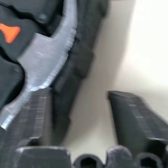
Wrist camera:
Q: Distance of the hammer at (43, 60) relative to point (1, 16) in cm? Leave out the unit.
A: 6.3
Q: Give me the range from the camera to the hammer at (43, 60). Use cm. Leave out the unit.
A: 12.5
Q: Looking at this photo, what's the depth of point (19, 56) in cm? Leave out the unit.
A: 13.8
Q: Between point (19, 56) and point (70, 99), what's the distance in cm? Leave out the unit.
A: 5.1
Q: In this picture, how far from the camera is point (14, 55) in cm? Leave out the unit.
A: 14.0
Q: Distance between point (157, 145) and point (122, 3) please
Use cm. Leave out the unit.
A: 10.9
Q: In this image, which is closer: point (122, 3) or point (157, 145)?
A: point (157, 145)
